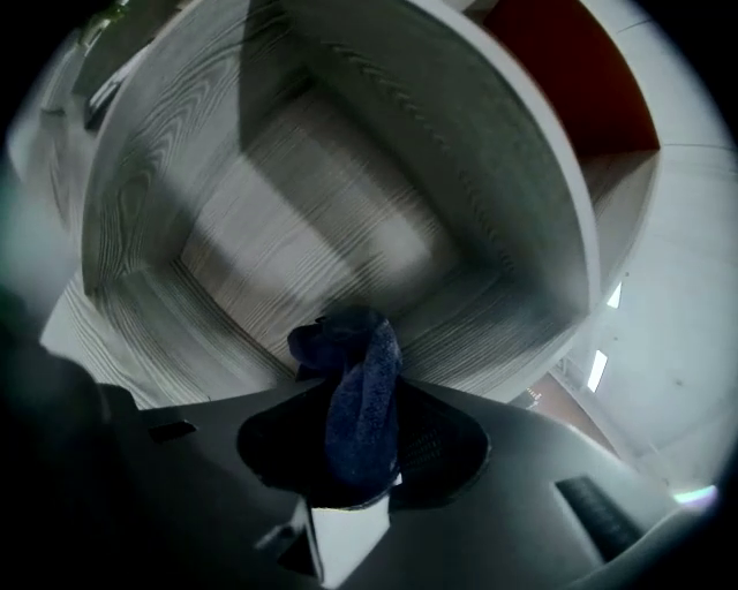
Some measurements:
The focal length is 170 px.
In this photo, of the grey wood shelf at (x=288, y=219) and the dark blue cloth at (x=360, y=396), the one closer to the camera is the dark blue cloth.
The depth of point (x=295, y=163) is 13.9 cm.
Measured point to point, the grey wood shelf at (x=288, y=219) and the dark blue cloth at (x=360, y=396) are 16.7 cm apart.
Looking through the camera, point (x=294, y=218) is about 15.8 cm away.
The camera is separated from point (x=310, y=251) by 17.1 cm.
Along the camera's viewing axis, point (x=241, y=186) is 14.3 cm out.
